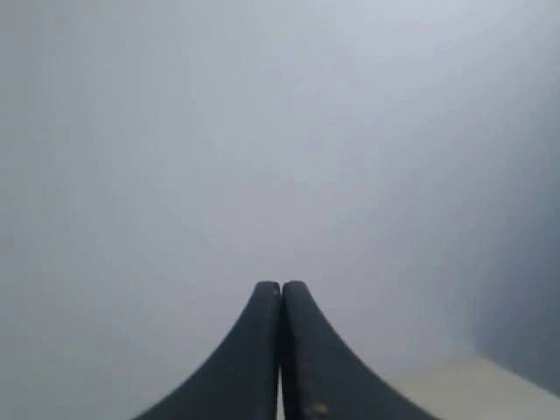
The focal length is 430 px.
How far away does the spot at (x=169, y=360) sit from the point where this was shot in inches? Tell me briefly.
About 24.4 inches from the camera.
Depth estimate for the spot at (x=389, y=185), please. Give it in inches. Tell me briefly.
Around 24.7 inches.
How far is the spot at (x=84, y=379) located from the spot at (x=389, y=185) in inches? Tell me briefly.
Around 20.0 inches.
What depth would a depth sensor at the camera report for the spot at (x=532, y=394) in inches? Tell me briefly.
The depth is 24.3 inches.
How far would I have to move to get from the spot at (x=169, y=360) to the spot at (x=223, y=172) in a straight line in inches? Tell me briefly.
About 11.1 inches, straight-line.
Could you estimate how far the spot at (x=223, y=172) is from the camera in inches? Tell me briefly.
That's 22.5 inches.
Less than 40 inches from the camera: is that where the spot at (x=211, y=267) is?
Yes
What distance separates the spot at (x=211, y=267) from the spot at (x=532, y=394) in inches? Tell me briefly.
Close to 19.3 inches.
